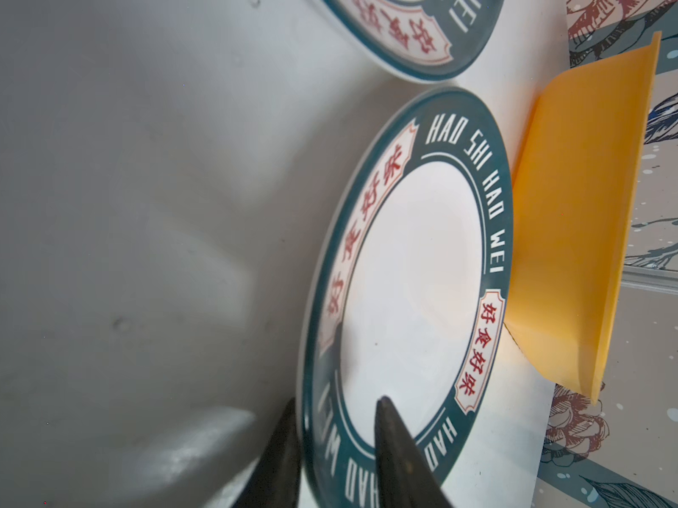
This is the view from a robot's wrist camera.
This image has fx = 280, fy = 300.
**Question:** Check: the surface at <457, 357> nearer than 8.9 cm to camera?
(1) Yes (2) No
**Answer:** (2)

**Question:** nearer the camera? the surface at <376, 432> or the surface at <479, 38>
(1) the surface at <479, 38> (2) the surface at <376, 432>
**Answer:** (2)

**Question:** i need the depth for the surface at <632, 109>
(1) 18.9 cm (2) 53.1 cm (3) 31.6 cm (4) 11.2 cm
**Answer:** (1)

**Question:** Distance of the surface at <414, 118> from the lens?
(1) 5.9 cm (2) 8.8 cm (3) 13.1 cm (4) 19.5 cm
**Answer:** (2)

